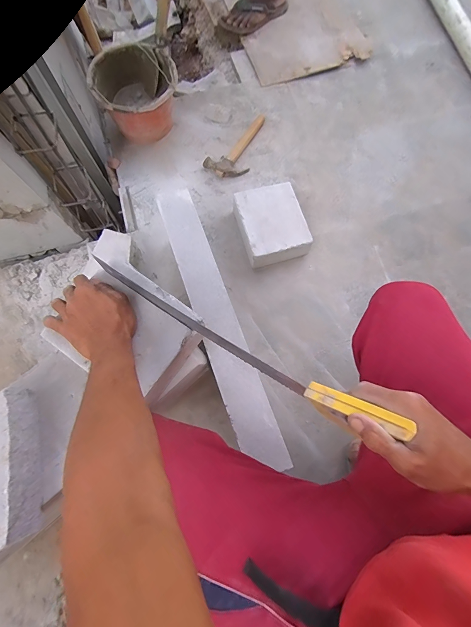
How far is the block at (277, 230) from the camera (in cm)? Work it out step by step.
Edge pixels: (261, 186), (284, 261)
True size ≈ 20.8 cm
Size in pixels = √((284 − 261)² + (261 − 186)²) = 78 px
Focal length ≈ 320 px
Depth = focal length × true size / size in pixels = 320 × 20.8 / 78 = 85.3 cm
